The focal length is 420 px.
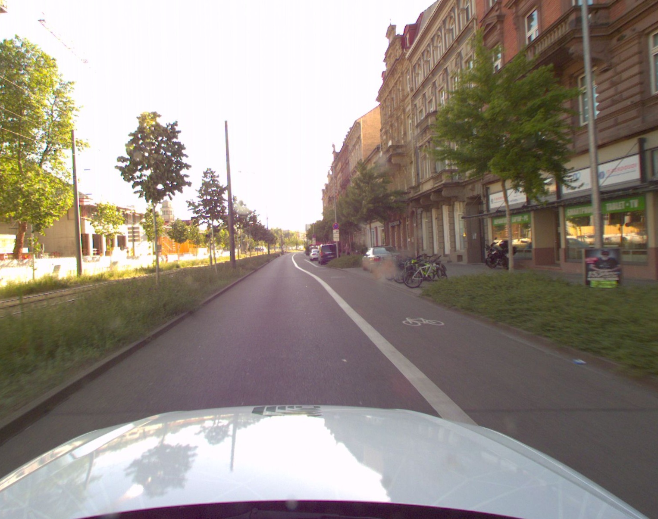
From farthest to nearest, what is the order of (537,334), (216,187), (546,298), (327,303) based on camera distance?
1. (216,187)
2. (327,303)
3. (546,298)
4. (537,334)

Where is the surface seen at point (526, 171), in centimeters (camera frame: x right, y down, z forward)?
(500, -227, 1143)

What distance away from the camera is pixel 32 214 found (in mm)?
20381

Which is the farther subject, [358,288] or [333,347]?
[358,288]

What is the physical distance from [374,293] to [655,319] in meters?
8.79

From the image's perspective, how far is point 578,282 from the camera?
10038 millimetres

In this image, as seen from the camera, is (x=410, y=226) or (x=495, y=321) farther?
(x=410, y=226)

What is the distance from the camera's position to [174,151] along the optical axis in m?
11.2

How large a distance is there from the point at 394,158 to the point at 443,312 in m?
29.0

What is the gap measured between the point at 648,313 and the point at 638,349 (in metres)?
1.08

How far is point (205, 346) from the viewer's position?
21.7ft

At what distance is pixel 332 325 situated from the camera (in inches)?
335

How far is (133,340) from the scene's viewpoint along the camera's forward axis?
262 inches

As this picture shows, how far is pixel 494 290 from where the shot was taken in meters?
9.75

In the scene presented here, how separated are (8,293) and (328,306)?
15155mm

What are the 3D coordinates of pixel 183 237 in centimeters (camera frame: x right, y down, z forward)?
(-1844, -276, 5031)

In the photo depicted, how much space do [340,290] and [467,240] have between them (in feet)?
42.9

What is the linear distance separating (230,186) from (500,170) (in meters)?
17.7

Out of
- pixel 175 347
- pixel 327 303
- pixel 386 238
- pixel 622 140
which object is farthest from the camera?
pixel 386 238

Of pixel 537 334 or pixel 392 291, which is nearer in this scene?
pixel 537 334

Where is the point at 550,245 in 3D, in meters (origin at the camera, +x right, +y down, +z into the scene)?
(9.20, -0.61, 18.96)

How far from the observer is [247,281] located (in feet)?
66.4

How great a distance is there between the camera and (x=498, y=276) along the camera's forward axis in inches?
437
